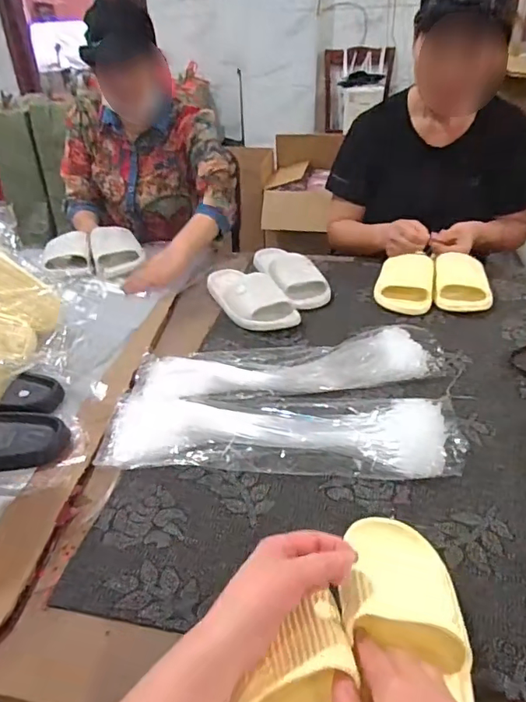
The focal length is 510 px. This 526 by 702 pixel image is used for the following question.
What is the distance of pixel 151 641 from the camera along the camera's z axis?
1.521ft

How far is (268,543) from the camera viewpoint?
431 millimetres

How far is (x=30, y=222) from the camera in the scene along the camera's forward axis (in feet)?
8.696

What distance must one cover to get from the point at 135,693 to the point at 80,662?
0.128 meters

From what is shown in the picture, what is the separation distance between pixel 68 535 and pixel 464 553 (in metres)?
0.423

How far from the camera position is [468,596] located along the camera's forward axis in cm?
48.6

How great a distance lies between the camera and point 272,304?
2.986 feet

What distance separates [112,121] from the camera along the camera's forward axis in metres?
1.282

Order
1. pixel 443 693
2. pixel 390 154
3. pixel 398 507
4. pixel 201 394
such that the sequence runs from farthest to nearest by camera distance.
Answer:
pixel 390 154, pixel 201 394, pixel 398 507, pixel 443 693

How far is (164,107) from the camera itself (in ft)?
4.225

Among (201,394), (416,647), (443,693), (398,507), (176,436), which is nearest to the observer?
(443,693)

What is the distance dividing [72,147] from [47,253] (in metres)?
0.356

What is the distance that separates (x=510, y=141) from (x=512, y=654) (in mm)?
1059

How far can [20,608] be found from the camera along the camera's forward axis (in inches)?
19.19

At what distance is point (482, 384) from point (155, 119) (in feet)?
3.339

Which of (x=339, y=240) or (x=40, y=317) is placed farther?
(x=339, y=240)

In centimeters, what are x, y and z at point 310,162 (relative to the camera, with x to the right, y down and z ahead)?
(24.2, -97.0, 262.0)

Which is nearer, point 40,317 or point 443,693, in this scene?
point 443,693

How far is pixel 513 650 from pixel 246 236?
213.9 centimetres

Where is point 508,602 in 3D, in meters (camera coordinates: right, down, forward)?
(0.232, 0.238, 0.482)

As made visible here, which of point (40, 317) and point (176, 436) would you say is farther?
point (40, 317)

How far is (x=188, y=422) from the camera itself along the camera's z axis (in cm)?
68.4

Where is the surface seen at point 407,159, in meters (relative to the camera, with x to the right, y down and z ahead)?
(0.335, -0.445, 1.182)
